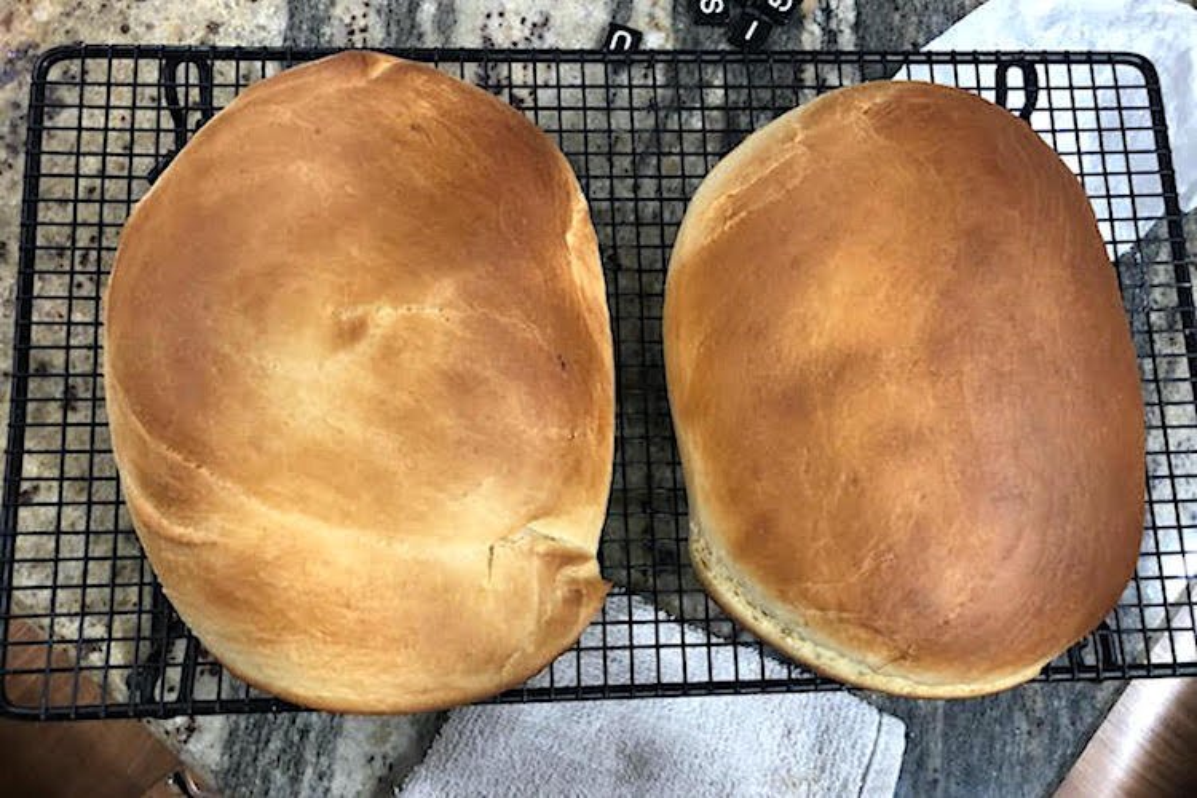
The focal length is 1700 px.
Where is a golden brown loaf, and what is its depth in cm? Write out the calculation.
Pixel: (364, 388)
Endpoints: (335, 58), (398, 709)
Size in the image = sqrt((398 - 335)**2 + (709 - 58)**2) = 654 px
Real size ~ 22.5 cm
Depth = focal length * real size / size in the image = 1700 * 22.5 / 654 = 58.5 cm
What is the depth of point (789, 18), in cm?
80.2
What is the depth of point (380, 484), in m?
0.574
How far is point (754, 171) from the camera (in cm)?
63.9
